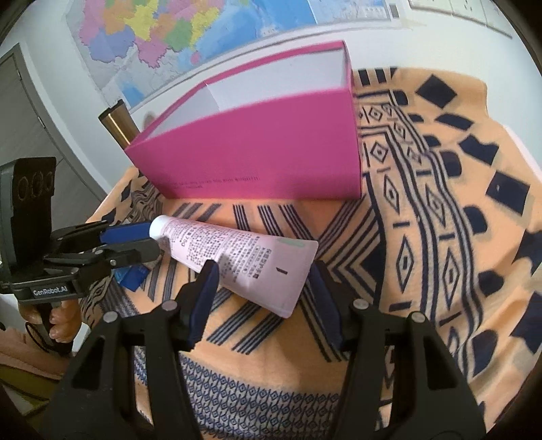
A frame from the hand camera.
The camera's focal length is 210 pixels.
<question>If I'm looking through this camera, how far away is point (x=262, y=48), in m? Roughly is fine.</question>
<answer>Approximately 0.31 m.</answer>
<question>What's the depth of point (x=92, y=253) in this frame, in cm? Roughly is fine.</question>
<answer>Approximately 11 cm.</answer>
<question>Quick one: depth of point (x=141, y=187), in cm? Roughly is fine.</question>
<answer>Approximately 38 cm.</answer>
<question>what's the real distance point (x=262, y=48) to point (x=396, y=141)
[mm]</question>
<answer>Approximately 300 mm.</answer>
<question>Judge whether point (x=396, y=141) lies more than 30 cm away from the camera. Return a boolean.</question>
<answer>False</answer>
